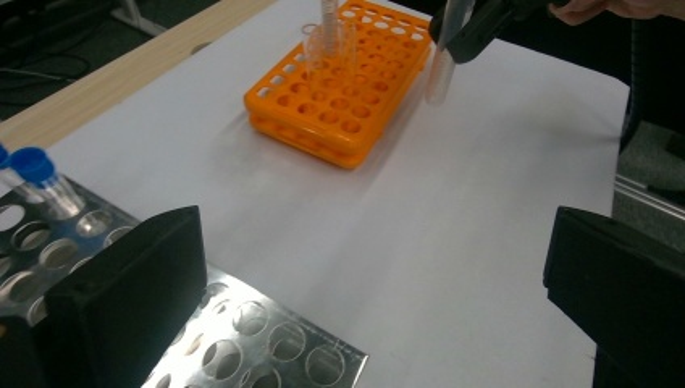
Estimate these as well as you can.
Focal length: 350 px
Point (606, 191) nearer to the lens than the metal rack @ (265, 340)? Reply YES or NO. NO.
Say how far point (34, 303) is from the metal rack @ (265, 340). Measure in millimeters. 124 mm.
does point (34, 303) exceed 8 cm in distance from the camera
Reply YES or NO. YES.
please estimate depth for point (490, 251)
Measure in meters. 0.308 m.
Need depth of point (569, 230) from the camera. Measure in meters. 0.076 m.
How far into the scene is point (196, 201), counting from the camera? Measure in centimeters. 31.4 cm.
